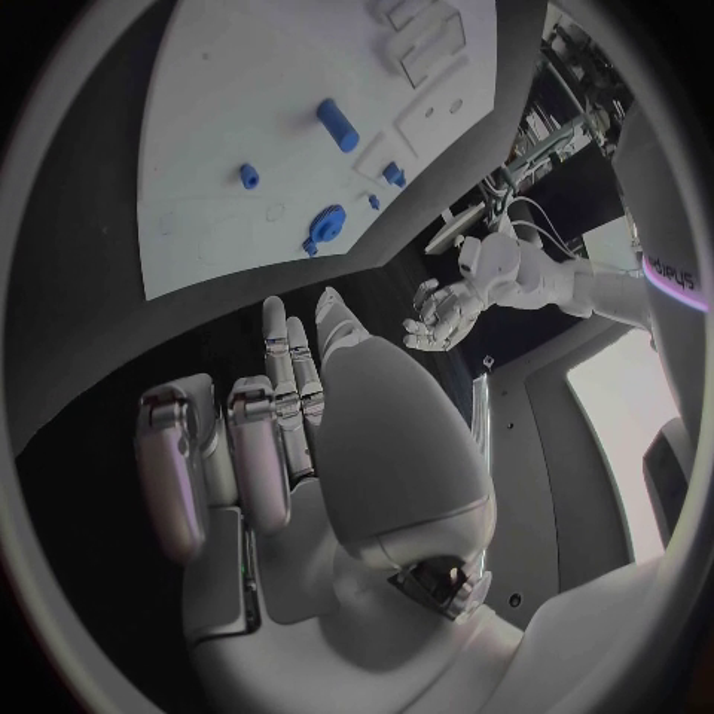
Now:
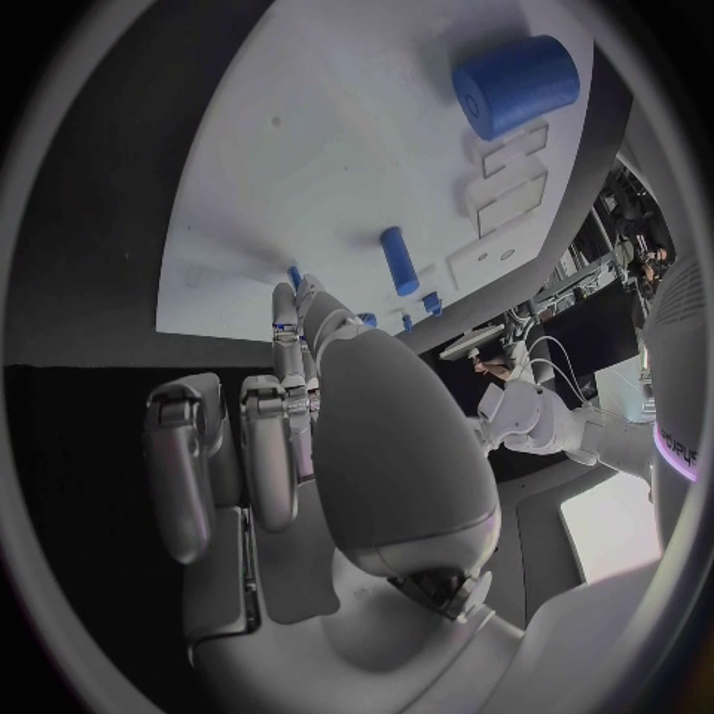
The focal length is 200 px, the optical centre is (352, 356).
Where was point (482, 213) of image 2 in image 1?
[406, 61]
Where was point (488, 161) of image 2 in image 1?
[394, 16]
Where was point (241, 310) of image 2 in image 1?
[215, 239]
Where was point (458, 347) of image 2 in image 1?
[442, 236]
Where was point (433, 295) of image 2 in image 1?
[392, 165]
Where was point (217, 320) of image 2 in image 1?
[197, 261]
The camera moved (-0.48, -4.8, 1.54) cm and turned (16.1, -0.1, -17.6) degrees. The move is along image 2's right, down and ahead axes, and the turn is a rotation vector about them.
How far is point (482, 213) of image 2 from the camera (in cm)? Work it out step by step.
In image 1: (406, 61)
Lens distortion: too large to triangulate
Depth ≈ 11.7 cm
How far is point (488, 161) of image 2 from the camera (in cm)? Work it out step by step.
In image 1: (394, 16)
Lens distortion: too large to triangulate
Depth ≈ 8.5 cm
